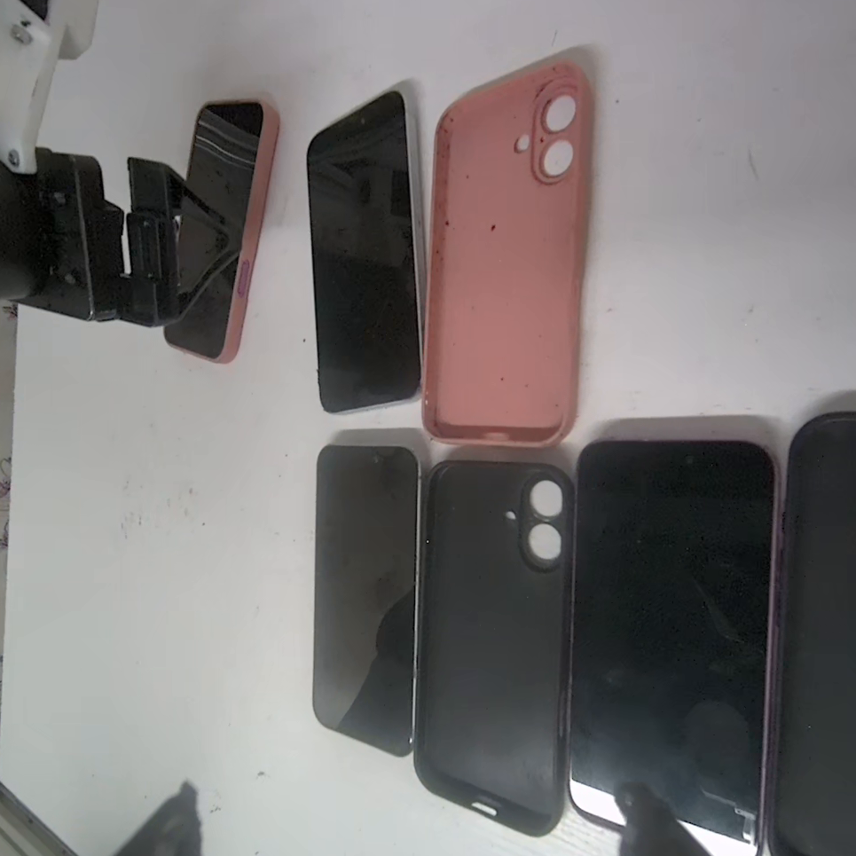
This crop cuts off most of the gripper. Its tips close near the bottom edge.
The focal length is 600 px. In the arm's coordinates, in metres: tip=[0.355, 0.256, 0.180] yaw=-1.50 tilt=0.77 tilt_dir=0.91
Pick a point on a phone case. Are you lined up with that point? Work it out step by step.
Phone case: at (508, 222)
Going straight down, the gripper lands at: (657, 636)
Offset right in the picture ≈ -0.064 m
Offset up in the picture ≈ 0.168 m
Picture right, in the arm's axes = (cos(yaw), sin(yaw)) = (cos(-1.50), sin(-1.50)) = (0.071, -0.997)
Picture up, in the arm's axes = (-sin(yaw), cos(yaw)) = (0.997, 0.071)
Move = offset right × picture right + offset up × picture up = -0.064 × (0.071, -0.997) + 0.168 × (0.997, 0.071) = (0.163, 0.076) m
New position = tip + move = (0.355, 0.256) + (0.163, 0.076) = (0.518, 0.332) m
Length of the move = √(0.163² + 0.076²) = 0.180 m
Lined up (within 0.02 m)? 0.180 ≥ 0.02, so no
